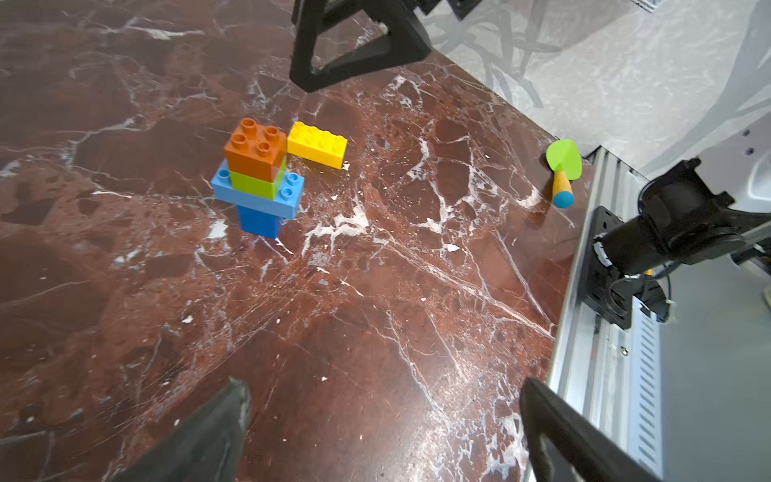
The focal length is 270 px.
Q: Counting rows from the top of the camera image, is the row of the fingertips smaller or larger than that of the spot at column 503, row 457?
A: smaller
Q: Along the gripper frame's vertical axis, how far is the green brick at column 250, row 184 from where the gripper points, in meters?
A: 0.030 up
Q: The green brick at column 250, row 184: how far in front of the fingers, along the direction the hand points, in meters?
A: 0.138
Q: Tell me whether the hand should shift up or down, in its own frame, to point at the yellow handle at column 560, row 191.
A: down
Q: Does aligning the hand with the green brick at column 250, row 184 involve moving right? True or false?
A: false
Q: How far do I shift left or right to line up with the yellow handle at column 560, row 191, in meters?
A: 0.255 right
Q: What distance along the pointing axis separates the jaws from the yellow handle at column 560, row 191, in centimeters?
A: 31.6
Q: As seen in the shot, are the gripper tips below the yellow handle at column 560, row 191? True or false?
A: true
